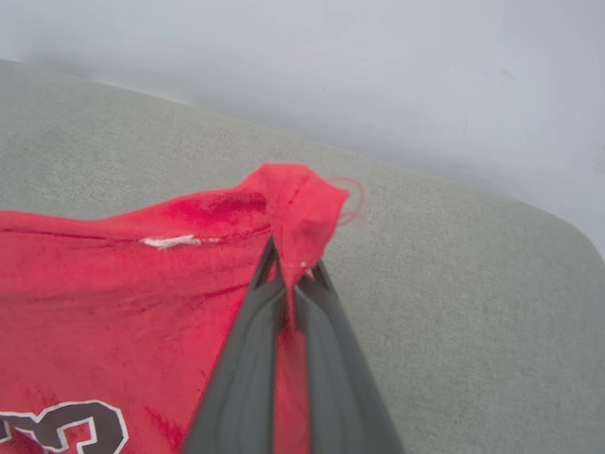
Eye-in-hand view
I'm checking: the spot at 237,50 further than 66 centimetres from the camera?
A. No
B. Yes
A

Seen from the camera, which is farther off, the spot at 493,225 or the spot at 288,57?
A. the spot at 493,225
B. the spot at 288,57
B

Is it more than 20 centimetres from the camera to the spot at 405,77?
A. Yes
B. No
A

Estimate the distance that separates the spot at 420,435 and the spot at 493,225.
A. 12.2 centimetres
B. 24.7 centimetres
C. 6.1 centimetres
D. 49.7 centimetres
B

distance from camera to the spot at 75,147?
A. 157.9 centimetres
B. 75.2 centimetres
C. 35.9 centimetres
C

